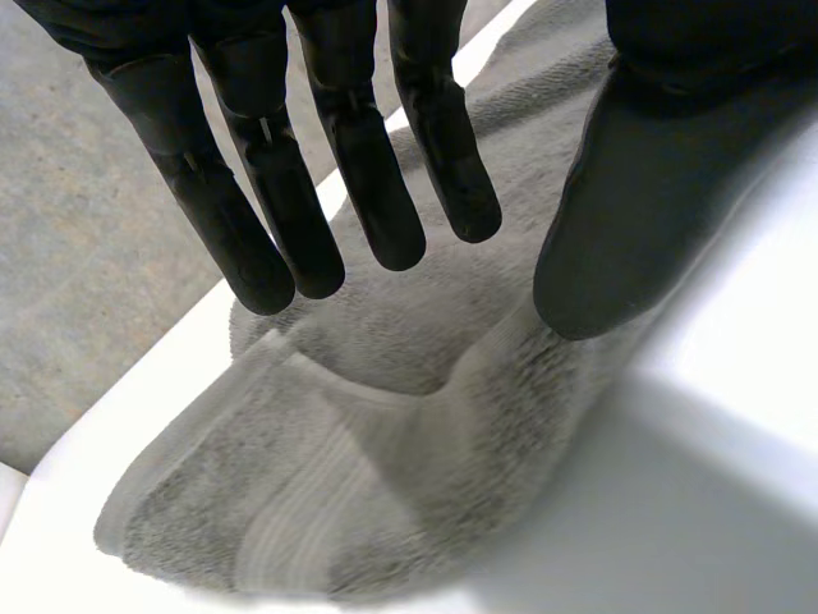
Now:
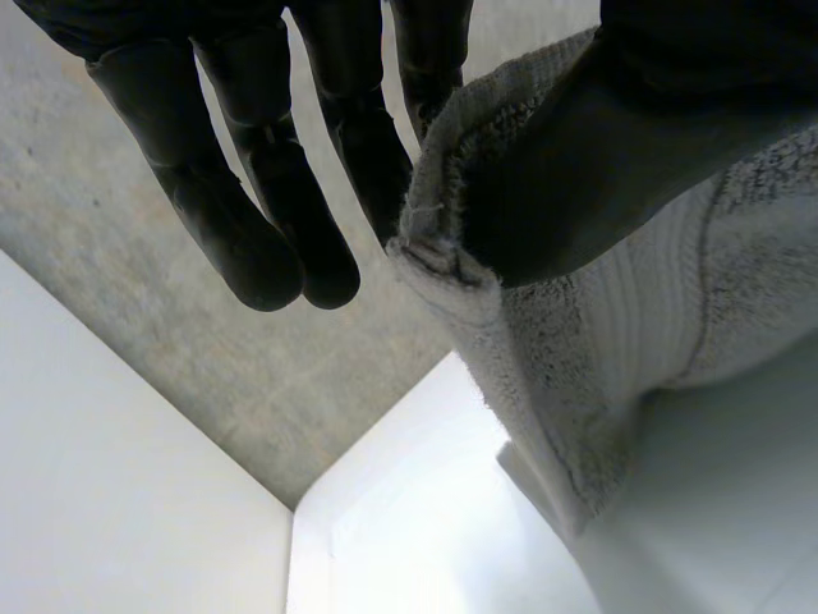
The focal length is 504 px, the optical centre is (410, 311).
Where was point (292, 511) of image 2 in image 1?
[26, 474]
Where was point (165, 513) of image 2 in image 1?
out of view
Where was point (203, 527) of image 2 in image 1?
out of view
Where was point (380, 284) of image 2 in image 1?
[121, 198]
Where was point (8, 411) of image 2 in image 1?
out of view
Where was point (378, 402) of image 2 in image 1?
[136, 340]
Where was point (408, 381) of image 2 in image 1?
[172, 314]
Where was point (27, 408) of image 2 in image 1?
out of view
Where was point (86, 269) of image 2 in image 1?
out of view
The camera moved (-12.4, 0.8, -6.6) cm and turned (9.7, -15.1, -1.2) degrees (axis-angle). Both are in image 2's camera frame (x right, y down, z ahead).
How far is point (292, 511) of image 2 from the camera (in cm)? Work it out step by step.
In image 1: (26, 474)
Lens distortion: small
Without the rotation = (26, 474) rotated by (-9.7, 15.1, 1.2) degrees = (184, 536)
Parallax in x = 184 − 292 = -108 px
Pixels from centre = 184 − 410 = -226 px
Depth = (focal length × move right − pixels from centre × move ahead) ÷ parallax = (504 × (-12.4) − (-226) × (-6.6)) ÷ (-108) = (-6249.6 − 1491.6) ÷ (-108) = -7741.2 ÷ (-108) = 71.7 cm
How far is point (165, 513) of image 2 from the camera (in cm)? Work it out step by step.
In image 1: out of view, so can't triangulate
Depth ≈ 49.6 cm
